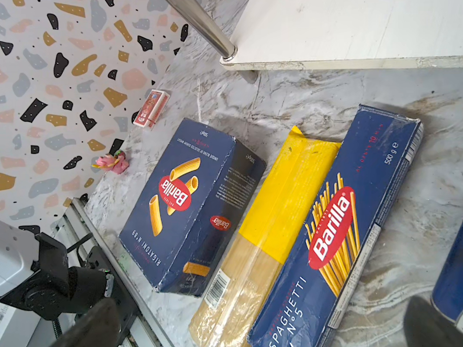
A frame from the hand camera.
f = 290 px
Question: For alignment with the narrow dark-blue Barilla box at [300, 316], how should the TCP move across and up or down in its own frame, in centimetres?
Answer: Shift 3.5 centimeters right and 16.2 centimeters down.

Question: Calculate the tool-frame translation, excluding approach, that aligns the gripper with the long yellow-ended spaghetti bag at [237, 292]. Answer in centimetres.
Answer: It's 2.9 centimeters left and 19.8 centimeters down.

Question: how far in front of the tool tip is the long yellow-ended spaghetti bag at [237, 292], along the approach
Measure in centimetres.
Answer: I'd say 16.5 centimeters.

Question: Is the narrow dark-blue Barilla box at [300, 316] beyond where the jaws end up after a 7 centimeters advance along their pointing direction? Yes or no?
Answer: Yes

